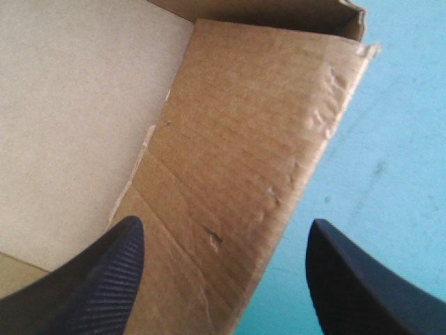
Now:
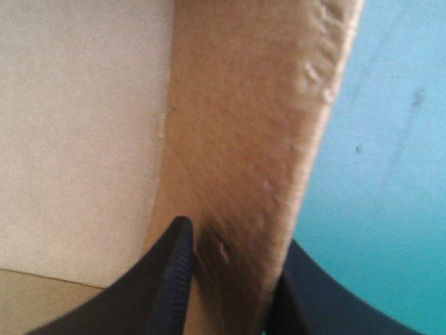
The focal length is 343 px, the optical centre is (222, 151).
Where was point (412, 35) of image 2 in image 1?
[382, 119]
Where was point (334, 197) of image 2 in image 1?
[301, 237]
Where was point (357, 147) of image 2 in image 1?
[326, 198]
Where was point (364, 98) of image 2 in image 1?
[338, 158]
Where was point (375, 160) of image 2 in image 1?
[339, 211]
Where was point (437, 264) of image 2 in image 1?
hidden
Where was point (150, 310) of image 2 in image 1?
on the gripper
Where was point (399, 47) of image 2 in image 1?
[371, 125]
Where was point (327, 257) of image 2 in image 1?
[285, 290]
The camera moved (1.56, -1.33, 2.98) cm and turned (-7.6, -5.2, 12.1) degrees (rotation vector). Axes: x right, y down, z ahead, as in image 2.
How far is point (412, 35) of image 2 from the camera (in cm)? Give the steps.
In image 1: (382, 119)
Lens distortion: small
Without the rotation = (382, 119) rotated by (7.6, 5.2, -12.1) degrees = (411, 31)
Disparity in y = 31 - 35 = -4 px, too small to triangulate
Depth by eye ≈ 16.6 cm
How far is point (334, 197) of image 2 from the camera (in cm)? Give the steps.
In image 1: (301, 237)
Lens distortion: small
Without the rotation = (301, 237) rotated by (7.6, 5.2, -12.1) degrees = (344, 170)
Disparity in y = 170 - 197 = -27 px
Pixels from centre = 170 - 151 = 19 px
Depth = (focal length · move down - pixels from centre · move ahead) / disparity = (343 · (-1.33) - 19 · 2.98) / (-27) = (-456.19 - 56.62) / (-27) = -512.81 / (-27) = 19.0 cm
